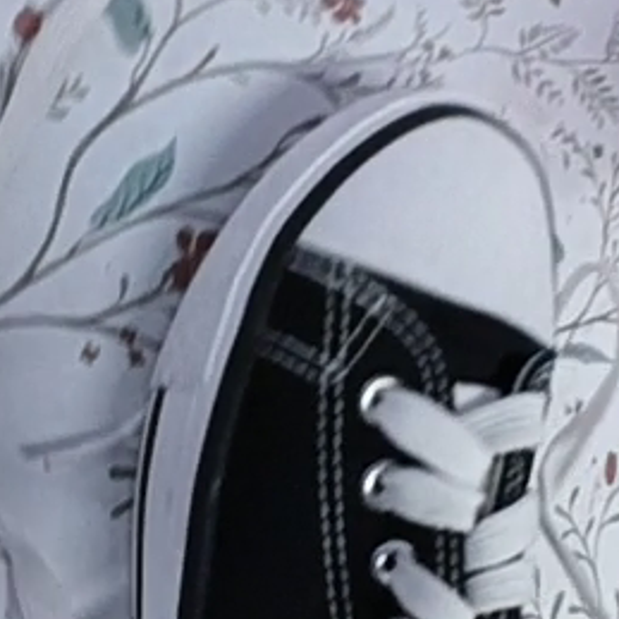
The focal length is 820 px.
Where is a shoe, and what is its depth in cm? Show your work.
Position in the image: (340, 503)
Edge pixels: (143, 457), (530, 543)
Size in pixels = √((530 − 143)² + (543 − 457)²) = 396 px
Real size ≈ 7.8 cm
Depth = focal length × real size / size in pixels = 820 × 7.8 / 396 = 16.2 cm
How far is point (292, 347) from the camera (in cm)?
15.4
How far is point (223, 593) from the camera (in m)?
0.144
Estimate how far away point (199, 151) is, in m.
0.187
